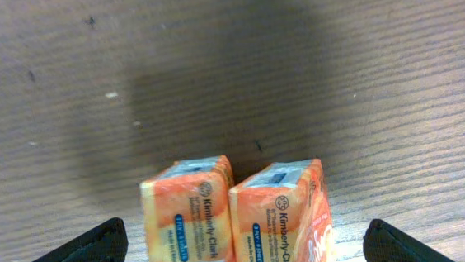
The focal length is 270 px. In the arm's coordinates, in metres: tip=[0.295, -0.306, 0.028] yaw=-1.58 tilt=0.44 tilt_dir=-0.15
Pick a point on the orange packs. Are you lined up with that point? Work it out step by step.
Orange packs: pixel (279, 213)
Where the gripper would land: (240, 234)
Gap right in the picture ≈ 0.010 m
Gap up in the picture ≈ 0.013 m
Picture right, in the arm's axes = (cos(yaw), sin(yaw)) = (cos(-1.58), sin(-1.58)) = (-0.009, -1.000)
Picture up, in the arm's axes = (-sin(yaw), cos(yaw)) = (1.000, -0.009)
Move = gap right × picture right + gap up × picture up = 0.010 × (-0.009, -1.000) + 0.013 × (1.000, -0.009) = (0.013, -0.010) m
Target = tip + move = (0.295, -0.306) + (0.013, -0.010) = (0.308, -0.316) m
Distance to move = √(0.013² + (-0.010)²) = 0.016 m
Lined up (within 0.02 m)? 0.016 < 0.02, so yes
